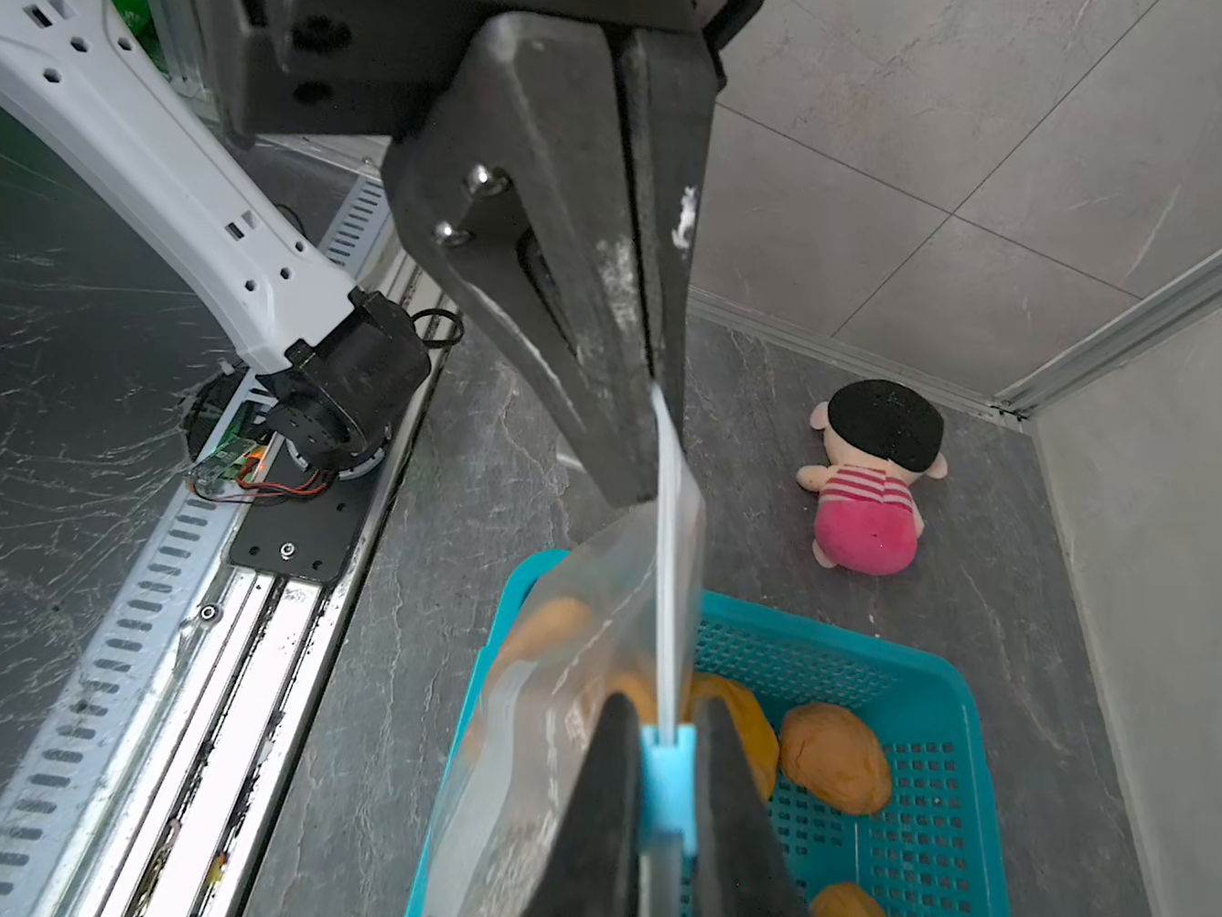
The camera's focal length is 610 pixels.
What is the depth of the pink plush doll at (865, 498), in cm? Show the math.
Real size ≈ 17.2 cm
Endpoints: (848, 567), (894, 382)
Size in pixels = sqrt((894 - 848)^2 + (567 - 382)^2) = 191 px
Depth = focal length * real size / size in pixels = 610 * 17.2 / 191 = 54.9 cm
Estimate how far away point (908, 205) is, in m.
0.635
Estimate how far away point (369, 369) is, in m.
0.373
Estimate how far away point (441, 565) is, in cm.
45.9
